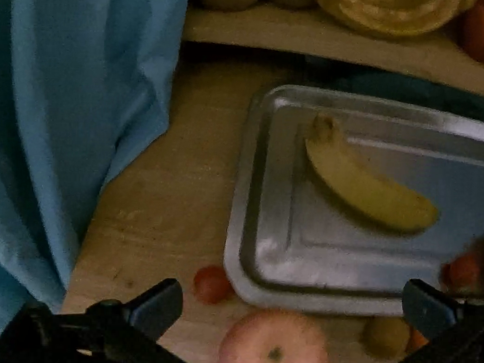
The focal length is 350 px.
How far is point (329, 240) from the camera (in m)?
0.253
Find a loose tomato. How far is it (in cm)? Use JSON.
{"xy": [211, 284], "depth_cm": 21.0}
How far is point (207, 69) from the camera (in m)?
0.339
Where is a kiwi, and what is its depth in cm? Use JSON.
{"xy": [385, 337], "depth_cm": 20.3}
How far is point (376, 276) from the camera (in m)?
0.243
